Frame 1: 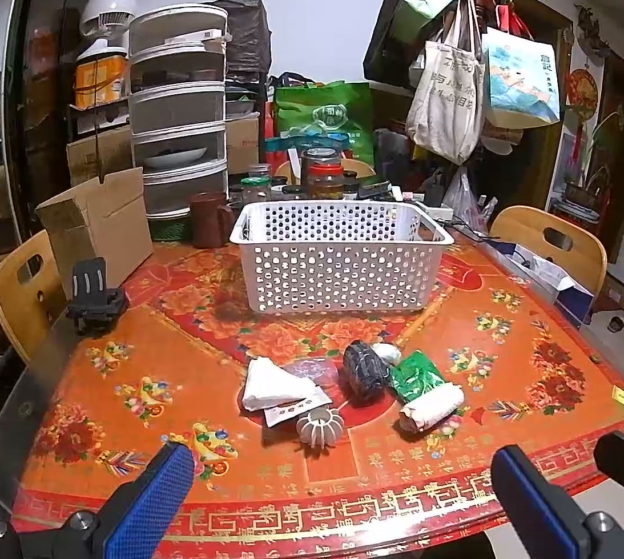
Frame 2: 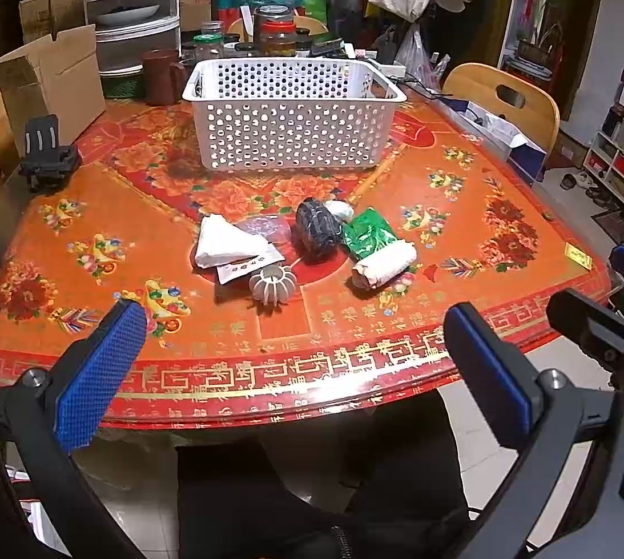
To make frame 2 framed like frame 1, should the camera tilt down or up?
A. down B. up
B. up
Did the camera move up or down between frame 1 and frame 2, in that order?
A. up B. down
B. down
